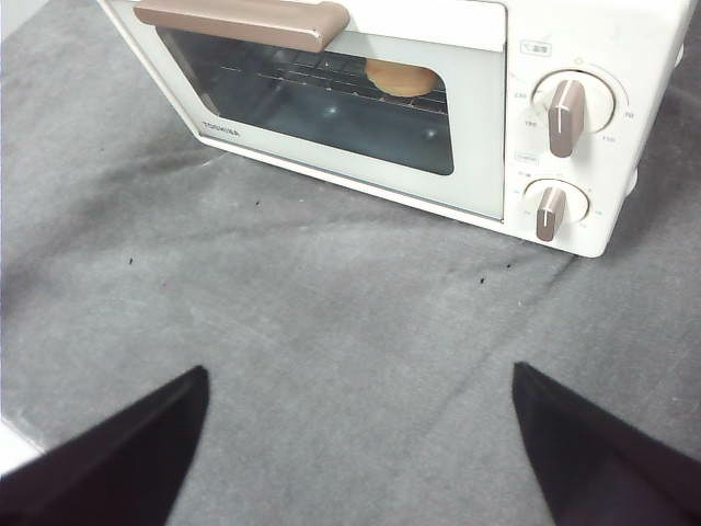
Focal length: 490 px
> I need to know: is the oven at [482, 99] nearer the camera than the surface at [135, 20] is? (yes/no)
yes
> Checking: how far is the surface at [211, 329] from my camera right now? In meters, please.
0.397 meters
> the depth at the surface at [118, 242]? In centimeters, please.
47.0 centimeters
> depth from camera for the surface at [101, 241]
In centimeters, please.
47.6 centimeters
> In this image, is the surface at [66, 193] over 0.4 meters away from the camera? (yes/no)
yes
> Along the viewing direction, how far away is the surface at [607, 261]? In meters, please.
0.351 meters
